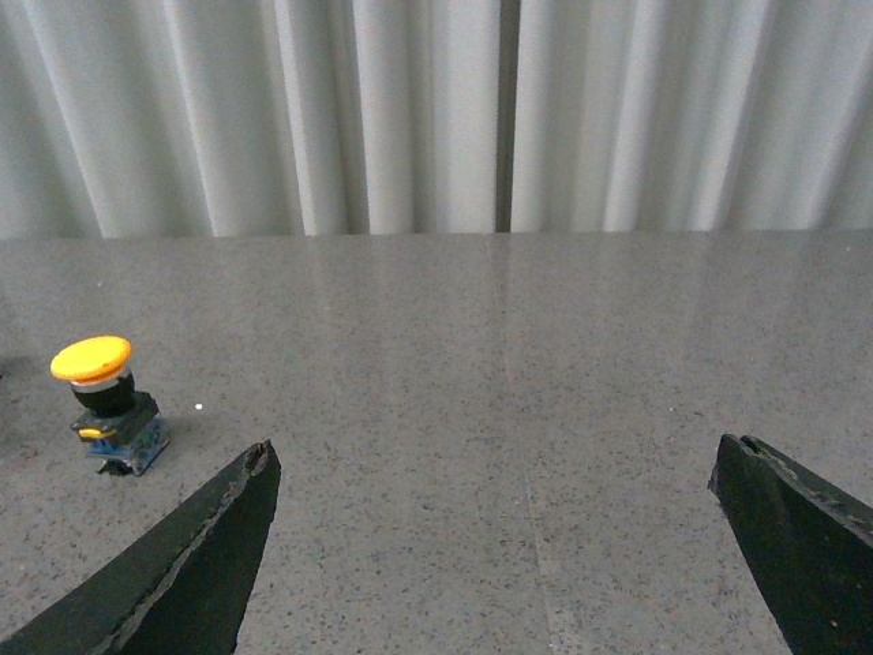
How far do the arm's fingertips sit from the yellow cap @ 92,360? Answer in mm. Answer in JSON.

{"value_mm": 268}

